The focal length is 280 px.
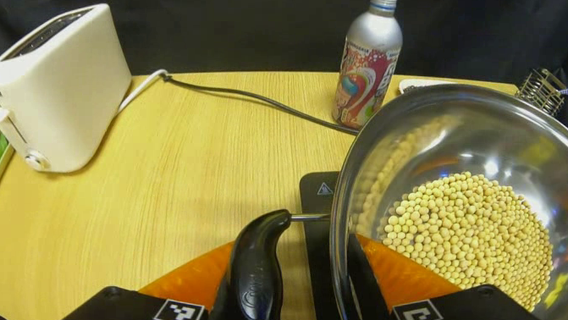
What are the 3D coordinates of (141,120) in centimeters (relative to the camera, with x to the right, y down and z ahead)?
(-18.9, -5.3, 32.0)

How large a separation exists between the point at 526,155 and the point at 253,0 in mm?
476

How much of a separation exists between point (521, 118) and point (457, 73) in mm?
456

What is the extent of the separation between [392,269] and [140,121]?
0.338m

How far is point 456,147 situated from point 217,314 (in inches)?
8.56

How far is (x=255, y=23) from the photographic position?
16.89 inches

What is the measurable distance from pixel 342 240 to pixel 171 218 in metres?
0.184

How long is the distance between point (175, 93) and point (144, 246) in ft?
0.804

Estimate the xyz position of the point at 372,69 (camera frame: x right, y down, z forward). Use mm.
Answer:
(87, -101, 245)

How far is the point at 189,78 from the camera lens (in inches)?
14.97

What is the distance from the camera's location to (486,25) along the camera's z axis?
1.335 feet

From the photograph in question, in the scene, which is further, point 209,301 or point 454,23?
point 454,23

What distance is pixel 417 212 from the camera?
7.18 inches

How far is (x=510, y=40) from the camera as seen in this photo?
414mm

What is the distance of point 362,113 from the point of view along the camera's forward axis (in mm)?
297

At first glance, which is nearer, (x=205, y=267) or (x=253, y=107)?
(x=205, y=267)

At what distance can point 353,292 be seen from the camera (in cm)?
9.5

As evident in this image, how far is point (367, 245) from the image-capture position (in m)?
0.125

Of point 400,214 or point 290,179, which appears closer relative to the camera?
point 400,214

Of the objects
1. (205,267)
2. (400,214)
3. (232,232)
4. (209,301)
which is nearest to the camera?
(209,301)

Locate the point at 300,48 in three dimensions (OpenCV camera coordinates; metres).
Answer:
(0.028, -0.243, 0.482)

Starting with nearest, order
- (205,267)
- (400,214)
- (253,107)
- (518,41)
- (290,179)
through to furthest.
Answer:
(205,267) → (400,214) → (290,179) → (253,107) → (518,41)

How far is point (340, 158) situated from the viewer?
0.966ft
